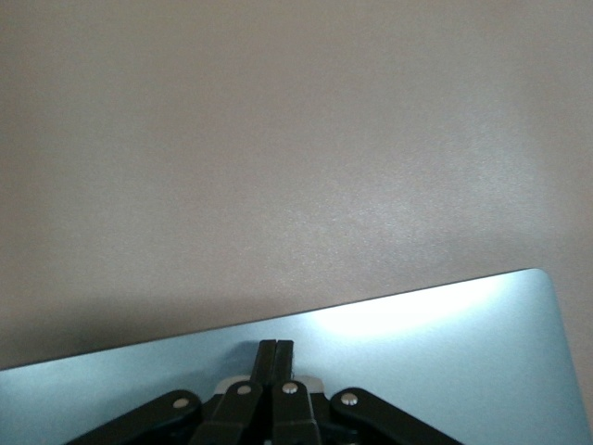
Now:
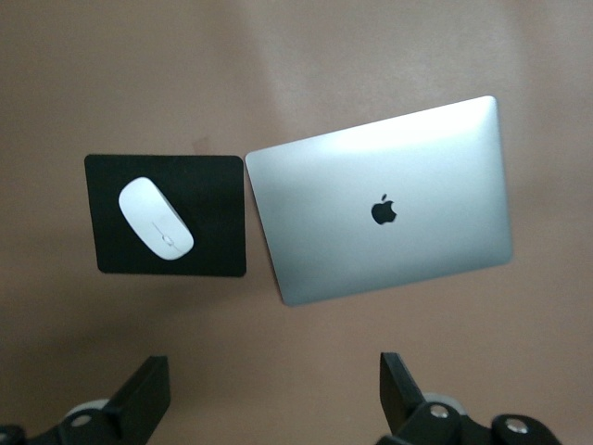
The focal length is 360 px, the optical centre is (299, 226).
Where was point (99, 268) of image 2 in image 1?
out of view
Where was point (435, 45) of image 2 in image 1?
[425, 170]
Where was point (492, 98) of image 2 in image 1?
[540, 273]
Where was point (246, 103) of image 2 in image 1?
[17, 251]
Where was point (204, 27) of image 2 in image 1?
out of view
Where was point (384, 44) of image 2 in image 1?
[328, 157]
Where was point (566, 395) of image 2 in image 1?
out of view
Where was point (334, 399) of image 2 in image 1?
out of view
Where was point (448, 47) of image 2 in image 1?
[448, 175]
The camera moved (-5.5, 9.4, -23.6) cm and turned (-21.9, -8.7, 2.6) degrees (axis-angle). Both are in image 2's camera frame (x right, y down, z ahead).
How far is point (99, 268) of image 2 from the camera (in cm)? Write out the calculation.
Match in image 1: out of view, so can't triangulate
Depth ≈ 49.3 cm
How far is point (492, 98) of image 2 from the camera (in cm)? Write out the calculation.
Match in image 1: (540, 273)
Lens distortion: small
Without the rotation = (540, 273) rotated by (21.9, 8.7, -2.6) degrees = (638, 115)
Shift in x = 638 - 492 = 146 px
Pixels from centre = 638 - 299 = 339 px
Depth = (focal length × move right - pixels from centre × move ahead) / shift = (360 × (-5.5) - 339 × (-23.6)) / 146 = (-1980 - (-8000.4)) / 146 = 6020.4 / 146 = 41.2 cm
